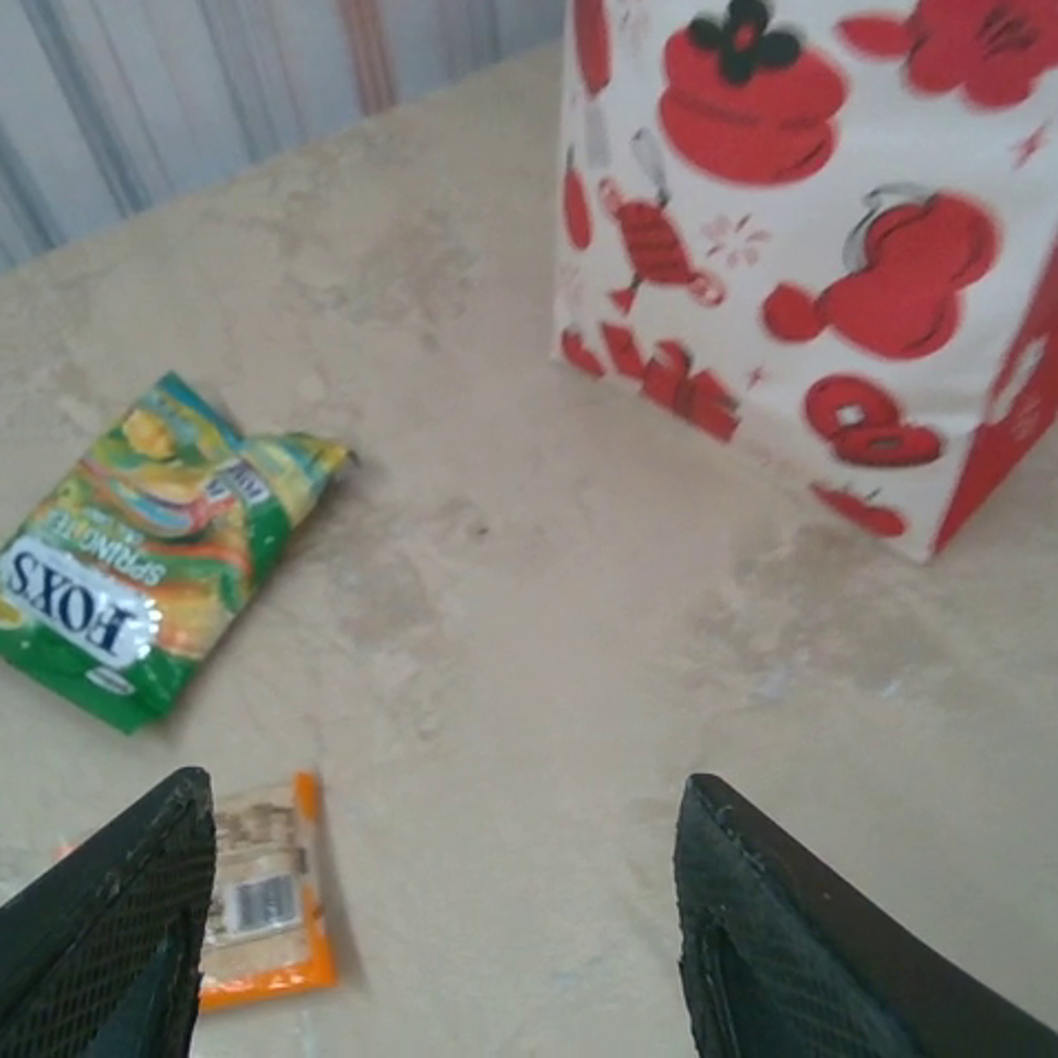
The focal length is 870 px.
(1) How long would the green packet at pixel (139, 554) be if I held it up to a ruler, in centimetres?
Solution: approx. 15.8 cm
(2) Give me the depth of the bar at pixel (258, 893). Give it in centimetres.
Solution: approx. 29.3 cm
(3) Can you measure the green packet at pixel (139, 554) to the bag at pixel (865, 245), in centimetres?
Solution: approx. 30.1 cm
